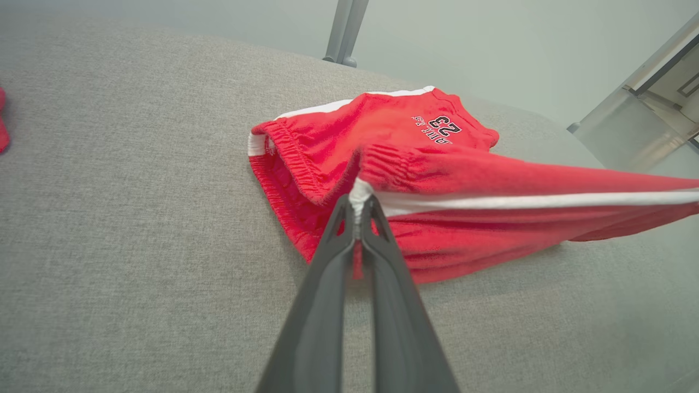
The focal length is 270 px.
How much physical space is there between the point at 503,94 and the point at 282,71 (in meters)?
0.809

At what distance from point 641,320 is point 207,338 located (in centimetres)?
43.4

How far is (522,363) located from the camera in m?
0.208

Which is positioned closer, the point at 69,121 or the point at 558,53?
the point at 69,121

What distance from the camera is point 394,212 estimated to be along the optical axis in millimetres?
121

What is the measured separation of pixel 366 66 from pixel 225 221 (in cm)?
67.0

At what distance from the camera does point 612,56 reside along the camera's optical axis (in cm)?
80.0

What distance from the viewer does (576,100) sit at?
0.926 metres

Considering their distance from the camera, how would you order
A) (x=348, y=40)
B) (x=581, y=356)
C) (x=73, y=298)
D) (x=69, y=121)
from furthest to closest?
1. (x=348, y=40)
2. (x=581, y=356)
3. (x=69, y=121)
4. (x=73, y=298)

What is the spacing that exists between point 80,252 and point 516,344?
0.320m

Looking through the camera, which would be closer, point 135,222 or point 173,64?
point 135,222

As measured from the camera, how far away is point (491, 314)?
221 mm

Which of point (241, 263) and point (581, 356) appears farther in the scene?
point (581, 356)

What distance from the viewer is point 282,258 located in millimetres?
193

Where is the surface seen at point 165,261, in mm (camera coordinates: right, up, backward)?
(-119, -48, -168)

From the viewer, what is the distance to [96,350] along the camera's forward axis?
0.444 ft

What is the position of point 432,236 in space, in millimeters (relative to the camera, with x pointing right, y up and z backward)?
(41, -24, -131)

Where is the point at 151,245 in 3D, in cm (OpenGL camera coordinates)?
(-12.9, -3.8, -17.1)

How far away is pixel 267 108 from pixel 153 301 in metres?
0.198

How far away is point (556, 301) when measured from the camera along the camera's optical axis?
9.92 inches

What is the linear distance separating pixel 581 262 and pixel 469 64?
65.9cm

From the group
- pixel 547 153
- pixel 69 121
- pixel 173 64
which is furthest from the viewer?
pixel 547 153

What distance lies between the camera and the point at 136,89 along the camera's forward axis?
0.243m
